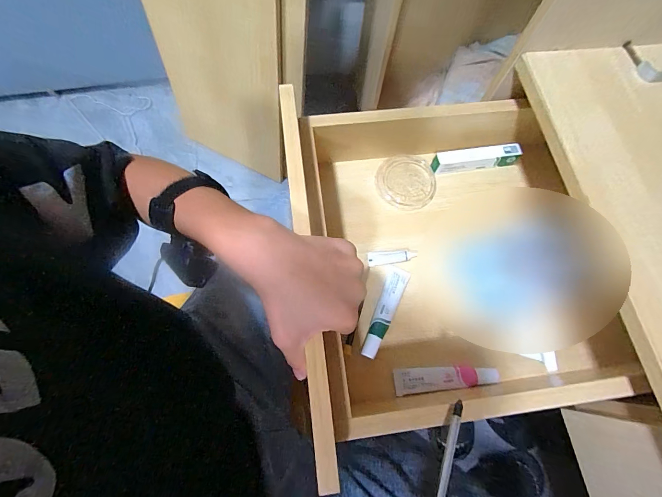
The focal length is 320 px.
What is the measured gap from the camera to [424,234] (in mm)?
429

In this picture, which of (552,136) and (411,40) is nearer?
(552,136)

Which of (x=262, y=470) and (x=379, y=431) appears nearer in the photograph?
(x=379, y=431)

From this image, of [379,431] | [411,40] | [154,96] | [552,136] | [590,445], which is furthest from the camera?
[154,96]

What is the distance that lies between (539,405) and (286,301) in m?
0.257

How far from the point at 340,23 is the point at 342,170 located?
85.4 cm

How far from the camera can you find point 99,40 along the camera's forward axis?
1.035 metres

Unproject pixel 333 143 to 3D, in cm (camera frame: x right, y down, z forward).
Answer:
(0.3, -14.2, 42.7)

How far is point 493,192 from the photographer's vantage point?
1.379ft

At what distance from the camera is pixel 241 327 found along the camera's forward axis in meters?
0.474

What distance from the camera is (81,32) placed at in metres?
1.015

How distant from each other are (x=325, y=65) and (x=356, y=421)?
1.257 m

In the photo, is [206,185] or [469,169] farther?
[469,169]

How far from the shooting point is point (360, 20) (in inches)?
39.73

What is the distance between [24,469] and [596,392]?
16.53 inches

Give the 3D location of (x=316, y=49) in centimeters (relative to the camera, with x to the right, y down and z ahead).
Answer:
(-5.2, -72.5, 114.8)

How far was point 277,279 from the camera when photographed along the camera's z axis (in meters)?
0.239

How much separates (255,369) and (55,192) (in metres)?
0.324

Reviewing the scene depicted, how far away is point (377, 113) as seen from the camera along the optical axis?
391 millimetres

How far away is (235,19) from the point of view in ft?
2.839

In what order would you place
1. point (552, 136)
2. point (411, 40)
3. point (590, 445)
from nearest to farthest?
point (552, 136) → point (590, 445) → point (411, 40)

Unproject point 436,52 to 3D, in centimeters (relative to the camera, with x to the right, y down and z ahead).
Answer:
(34.2, -63.5, 102.0)

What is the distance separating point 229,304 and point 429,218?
318mm
